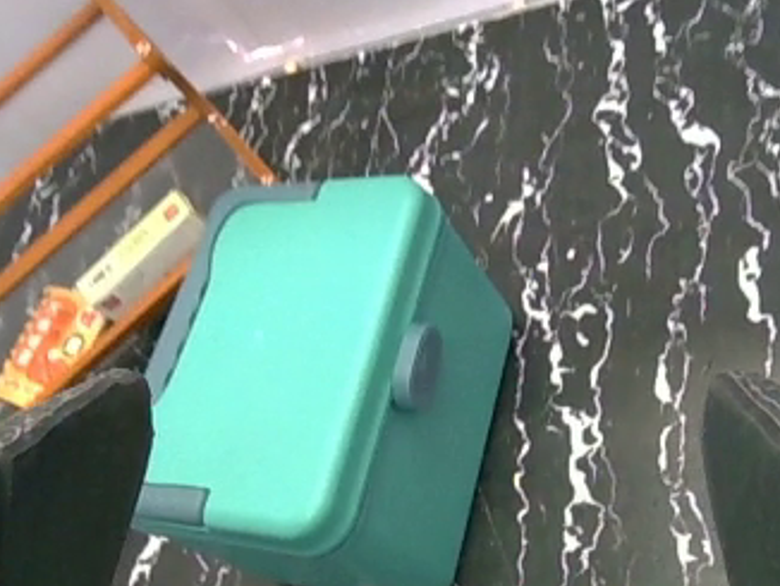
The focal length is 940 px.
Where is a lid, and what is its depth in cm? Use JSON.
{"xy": [273, 403], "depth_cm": 47.8}
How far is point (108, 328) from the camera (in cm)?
76.0
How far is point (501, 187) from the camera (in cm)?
70.2
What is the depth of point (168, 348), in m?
0.53
